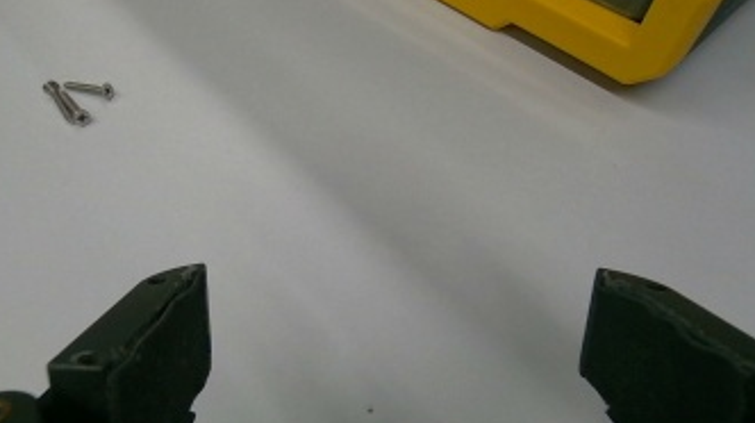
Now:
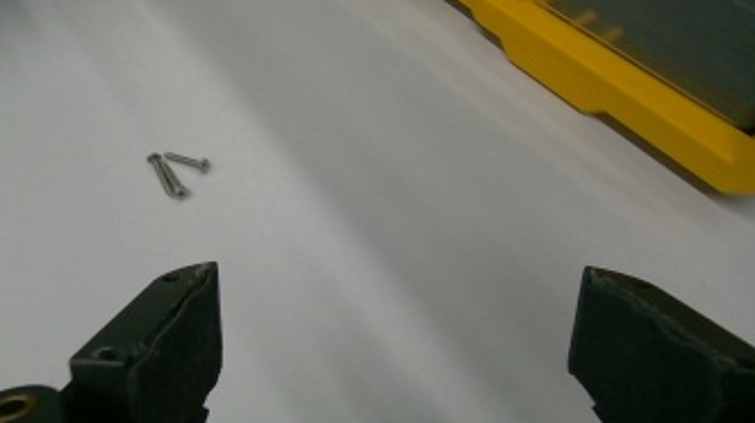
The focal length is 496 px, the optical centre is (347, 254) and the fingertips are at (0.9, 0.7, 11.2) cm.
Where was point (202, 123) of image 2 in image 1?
[105, 54]
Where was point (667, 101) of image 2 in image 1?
[565, 0]
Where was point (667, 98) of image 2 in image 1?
out of view
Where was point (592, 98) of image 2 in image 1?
[498, 11]
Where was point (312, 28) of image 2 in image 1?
out of view
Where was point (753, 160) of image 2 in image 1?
[646, 40]
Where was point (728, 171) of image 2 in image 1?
[627, 58]
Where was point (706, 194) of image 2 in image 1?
[610, 90]
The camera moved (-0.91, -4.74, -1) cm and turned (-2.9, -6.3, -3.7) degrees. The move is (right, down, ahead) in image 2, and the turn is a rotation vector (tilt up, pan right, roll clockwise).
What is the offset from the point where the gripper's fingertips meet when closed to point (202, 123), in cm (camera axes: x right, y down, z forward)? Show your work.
In image 1: (105, 54)
Lens distortion: small
Without the rotation = (105, 54) rotated by (2.9, 6.3, 3.7) degrees = (178, 21)
Shift in y = 21 - 123 = -102 px
Pixels from centre = 21 - 254 = -233 px
Depth = (focal length * move down - pixels from centre * move ahead) / shift = (496 * (-4.74) - (-233) * (-1)) / (-102) = (-2351.04 - 233) / (-102) = -2584.04 / (-102) = 25.3 cm
Right of the camera = (x - centre x) * depth / focal length = (202 - 347) * 25.3 / 496 = -7.4 cm
Down from the camera = (y - centre y) * depth / focal length = (123 - 254) * 25.3 / 496 = -6.7 cm
Offset = (right, down, depth) - fingertips = (-7.4, -6.7, 25.3) - (0.9, 0.7, 11.2) = (-8.3, -7.4, 14.1) cm
Between the fingers? no
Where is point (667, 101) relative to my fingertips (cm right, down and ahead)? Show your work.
In image 1: (565, 0)
Lens distortion: small
Without the rotation = (565, 0) rotated by (2.9, 6.3, 3.7) degrees = (660, -31)
Shift in y = -31 - 101 = -132 px
Pixels from centre = -31 - 254 = -285 px
Depth = (focal length * move down - pixels from centre * move ahead) / shift = (496 * (-4.74) - (-285) * (-1)) / (-132) = (-2351.04 - 285) / (-132) = -2636.04 / (-132) = 20.0 cm
Right of the camera ≈ 13.1 cm
Down from the camera ≈ -6.2 cm
Offset = (right, down, depth) - fingertips = (13.1, -6.2, 20.0) - (0.9, 0.7, 11.2) = (12.2, -6.9, 8.8) cm
Between the fingers? no
